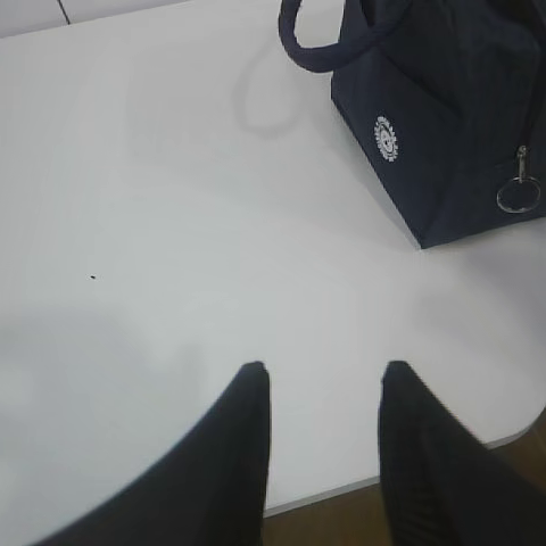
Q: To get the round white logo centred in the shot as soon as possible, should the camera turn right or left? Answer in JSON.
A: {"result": "right"}
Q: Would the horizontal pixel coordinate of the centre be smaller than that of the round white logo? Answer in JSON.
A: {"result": "yes"}
